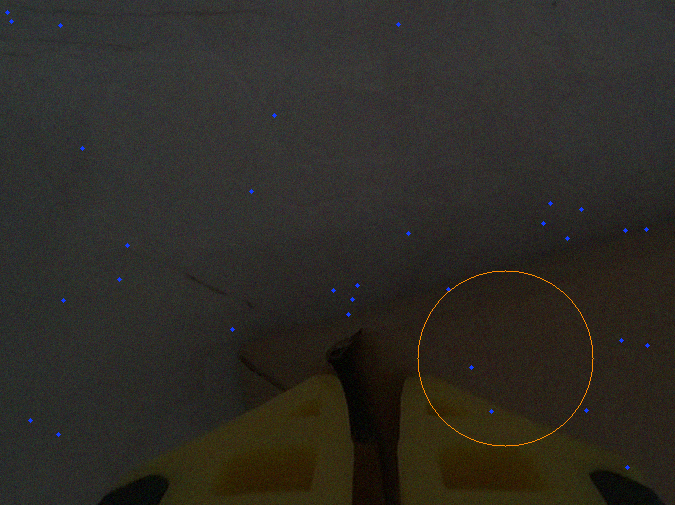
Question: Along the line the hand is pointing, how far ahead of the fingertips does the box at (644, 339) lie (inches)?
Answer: 1.5

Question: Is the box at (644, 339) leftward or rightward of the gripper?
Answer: right

